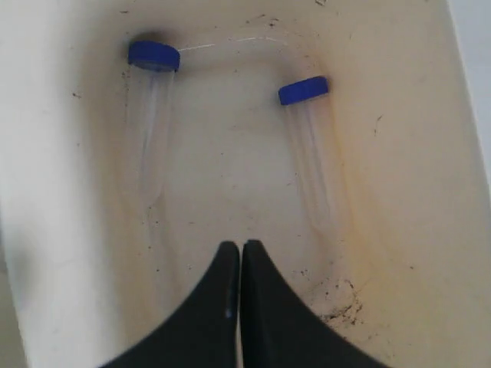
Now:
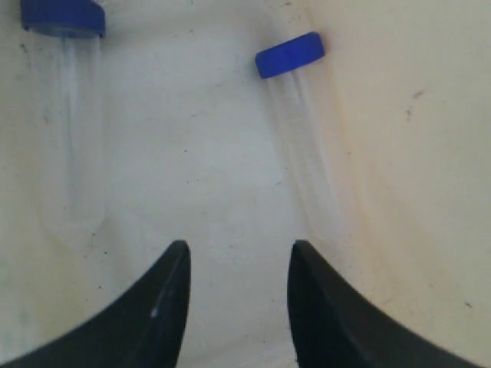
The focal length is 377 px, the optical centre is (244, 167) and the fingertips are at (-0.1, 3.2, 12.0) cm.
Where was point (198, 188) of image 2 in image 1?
[228, 182]
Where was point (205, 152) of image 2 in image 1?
[236, 156]
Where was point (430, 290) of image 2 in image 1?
[390, 262]
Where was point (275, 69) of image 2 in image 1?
[292, 99]
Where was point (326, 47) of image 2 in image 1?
[330, 86]
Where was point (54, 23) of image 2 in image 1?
[147, 60]
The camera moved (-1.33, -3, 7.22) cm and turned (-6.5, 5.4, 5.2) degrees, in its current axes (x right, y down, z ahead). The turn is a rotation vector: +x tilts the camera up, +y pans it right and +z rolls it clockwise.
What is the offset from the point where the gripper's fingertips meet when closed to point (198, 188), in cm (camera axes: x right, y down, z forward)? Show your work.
Match in image 1: (228, 182)
Lens distortion: small
With the camera's turn undone = (228, 182) rotated by (6.5, -5.4, -5.2) degrees = (192, 142)
Parallax in y = 142 - 188 = -46 px
Pixels from centre = 142 - 167 = -25 px
Depth = (focal length * move down - pixels from centre * move ahead) / parallax = (377 * (-3) - (-25) * 7.22) / (-46) = (-1131 - (-180.5)) / (-46) = -950.5 / (-46) = 20.7 cm
Right of the camera = (x - centre x) * depth / focal length = (198 - 244) * 20.7 / 377 = -2.5 cm
Down from the camera = (y - centre y) * depth / focal length = (188 - 167) * 20.7 / 377 = 1.2 cm
Offset = (right, down, depth) - fingertips = (-2.5, 1.2, 20.7) - (-0.1, 3.2, 12.0) = (-2.4, -2.0, 8.7) cm
Between the fingers? no
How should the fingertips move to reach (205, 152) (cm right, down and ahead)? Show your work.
Match in image 1: (236, 156)
Lens distortion: small
With the camera's turn undone = (236, 156) rotated by (6.5, -5.4, -5.2) degrees = (197, 115)
Parallax in y = 115 - 152 = -37 px
Pixels from centre = 115 - 167 = -52 px
Depth = (focal length * move down - pixels from centre * move ahead) / parallax = (377 * (-3) - (-52) * 7.22) / (-37) = (-1131 - (-375.44)) / (-37) = -755.56 / (-37) = 20.4 cm
Right of the camera = (x - centre x) * depth / focal length = (205 - 244) * 20.4 / 377 = -2.1 cm
Down from the camera = (y - centre y) * depth / focal length = (152 - 167) * 20.4 / 377 = -0.8 cm
Offset = (right, down, depth) - fingertips = (-2.1, -0.8, 20.4) - (-0.1, 3.2, 12.0) = (-2.0, -4.0, 8.4) cm
Between the fingers? no
